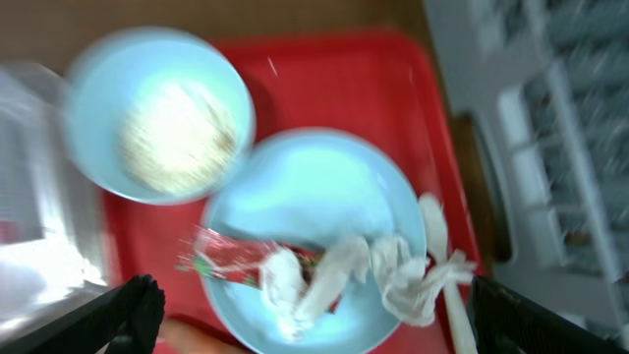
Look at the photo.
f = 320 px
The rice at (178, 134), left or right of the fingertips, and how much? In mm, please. 107 to the left
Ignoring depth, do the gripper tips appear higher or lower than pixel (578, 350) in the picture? higher
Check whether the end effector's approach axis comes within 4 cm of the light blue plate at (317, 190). nope
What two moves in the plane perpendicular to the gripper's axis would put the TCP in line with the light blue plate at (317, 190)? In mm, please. 3 to the right, then 60 down
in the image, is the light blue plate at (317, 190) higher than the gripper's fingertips yep
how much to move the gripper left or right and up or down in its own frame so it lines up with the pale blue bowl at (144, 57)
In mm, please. 123 to the left, then 50 up
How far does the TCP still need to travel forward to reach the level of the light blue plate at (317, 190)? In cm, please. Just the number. 17.6
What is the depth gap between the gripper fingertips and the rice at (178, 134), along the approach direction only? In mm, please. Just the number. 169
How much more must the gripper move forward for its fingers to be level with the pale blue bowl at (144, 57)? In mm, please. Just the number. 174
